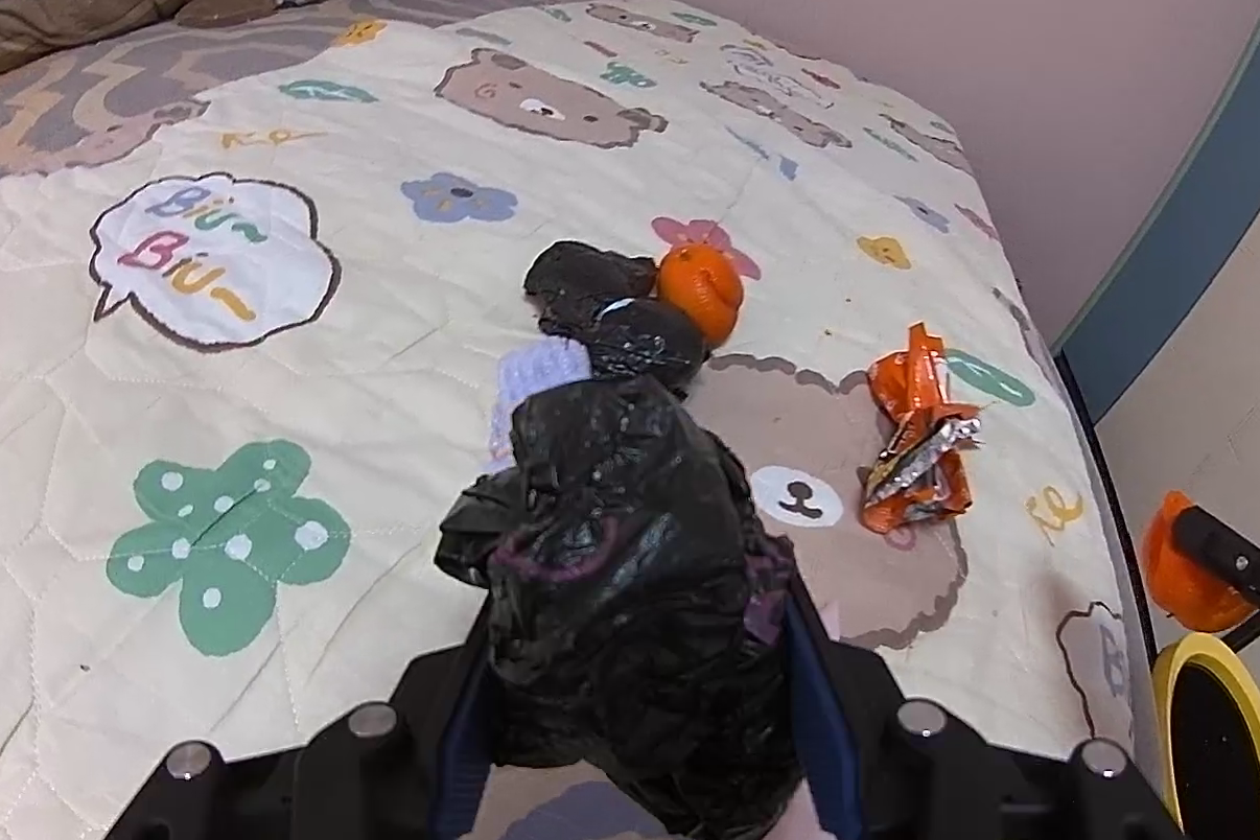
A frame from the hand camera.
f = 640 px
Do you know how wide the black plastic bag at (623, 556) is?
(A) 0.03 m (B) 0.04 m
B
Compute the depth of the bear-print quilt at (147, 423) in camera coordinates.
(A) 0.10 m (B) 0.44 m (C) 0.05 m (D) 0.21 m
D
